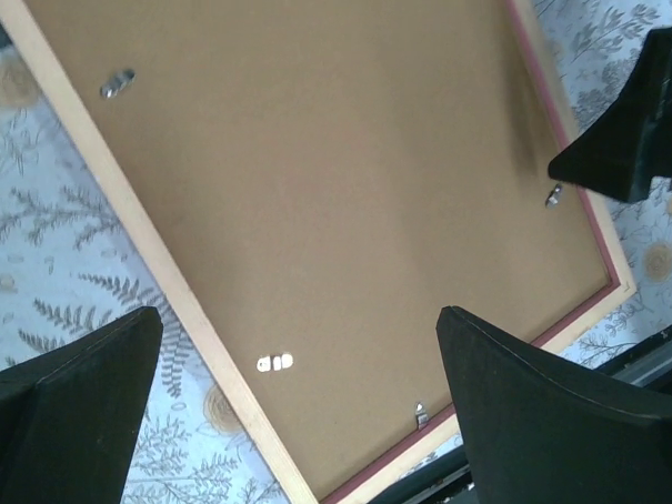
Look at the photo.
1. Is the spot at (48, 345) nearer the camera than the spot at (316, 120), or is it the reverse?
The spot at (48, 345).
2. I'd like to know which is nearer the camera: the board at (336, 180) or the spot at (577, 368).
The spot at (577, 368).
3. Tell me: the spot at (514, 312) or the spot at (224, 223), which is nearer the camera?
The spot at (224, 223).
